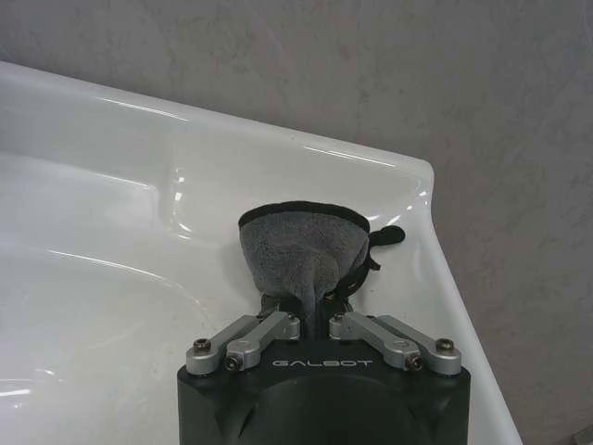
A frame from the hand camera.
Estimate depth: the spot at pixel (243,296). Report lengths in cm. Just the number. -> 25.1
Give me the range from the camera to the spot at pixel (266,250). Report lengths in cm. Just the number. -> 20.9
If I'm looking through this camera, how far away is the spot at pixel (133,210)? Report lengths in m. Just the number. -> 0.292
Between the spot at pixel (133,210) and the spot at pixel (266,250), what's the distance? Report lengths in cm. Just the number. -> 14.2
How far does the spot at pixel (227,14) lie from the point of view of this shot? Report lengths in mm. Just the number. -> 263
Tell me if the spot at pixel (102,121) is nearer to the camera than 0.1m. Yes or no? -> No
